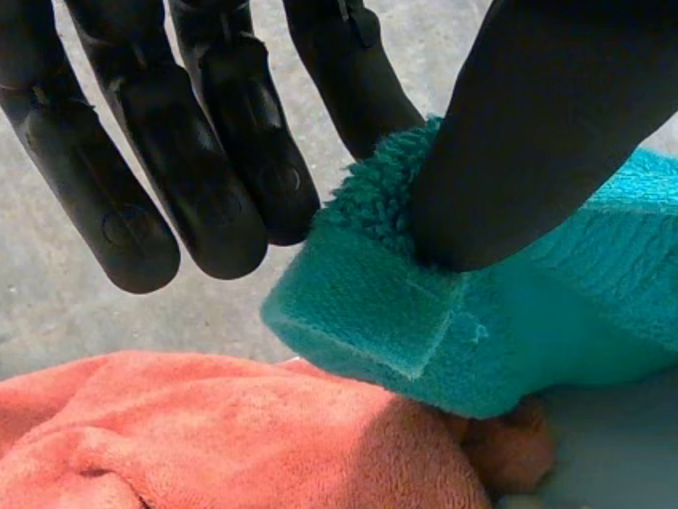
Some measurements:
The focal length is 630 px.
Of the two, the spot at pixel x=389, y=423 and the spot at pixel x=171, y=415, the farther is the spot at pixel x=171, y=415.
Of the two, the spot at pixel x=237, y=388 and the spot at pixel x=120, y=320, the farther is the spot at pixel x=120, y=320.
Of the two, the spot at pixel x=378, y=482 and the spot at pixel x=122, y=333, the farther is the spot at pixel x=122, y=333.
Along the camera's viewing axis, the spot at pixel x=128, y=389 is 379 millimetres out.
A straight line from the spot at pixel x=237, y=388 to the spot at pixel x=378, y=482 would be 113 millimetres long.
